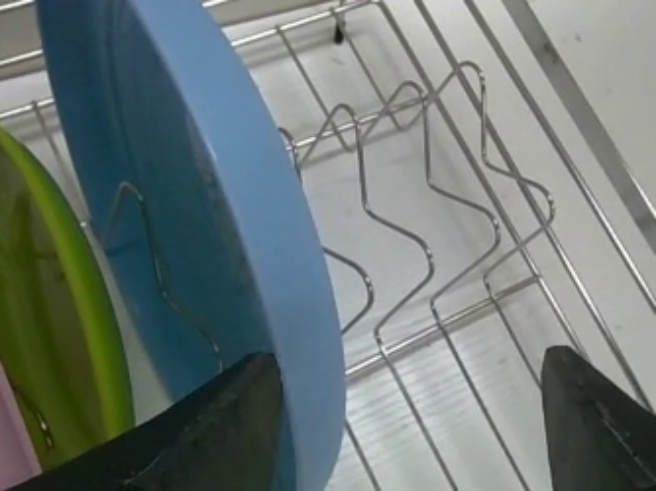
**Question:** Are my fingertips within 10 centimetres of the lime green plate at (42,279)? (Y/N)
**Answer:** N

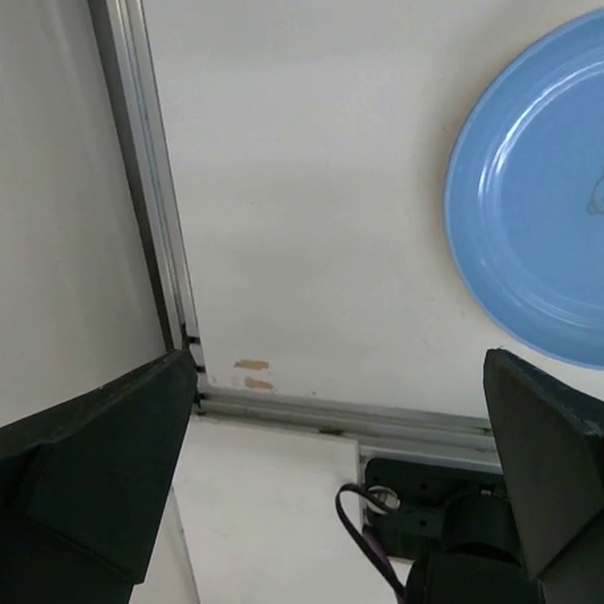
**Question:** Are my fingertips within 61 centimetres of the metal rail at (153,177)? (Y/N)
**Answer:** Y

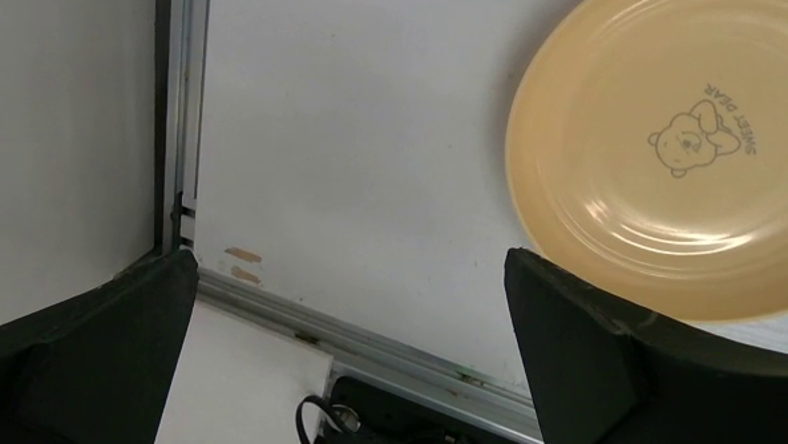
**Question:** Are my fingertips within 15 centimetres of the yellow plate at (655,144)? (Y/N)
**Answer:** N

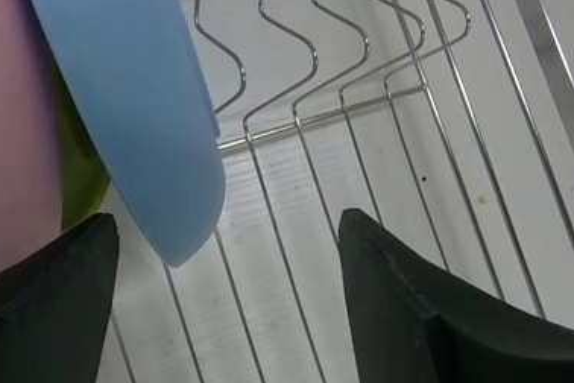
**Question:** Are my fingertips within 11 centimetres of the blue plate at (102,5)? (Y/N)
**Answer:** Y

